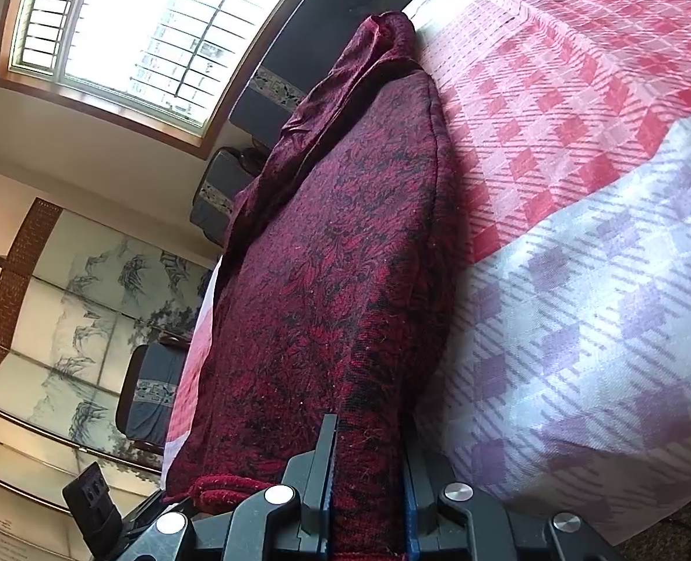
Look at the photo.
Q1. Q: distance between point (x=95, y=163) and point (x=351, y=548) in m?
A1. 2.45 meters

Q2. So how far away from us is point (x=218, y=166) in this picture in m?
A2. 1.70 meters

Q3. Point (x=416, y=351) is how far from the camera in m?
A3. 0.11 meters

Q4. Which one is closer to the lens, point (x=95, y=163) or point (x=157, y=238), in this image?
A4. point (x=95, y=163)

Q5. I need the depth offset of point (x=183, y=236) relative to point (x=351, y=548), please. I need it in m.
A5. 2.17 meters

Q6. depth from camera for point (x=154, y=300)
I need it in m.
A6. 2.05 meters

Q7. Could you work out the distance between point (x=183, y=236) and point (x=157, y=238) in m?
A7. 0.18 meters

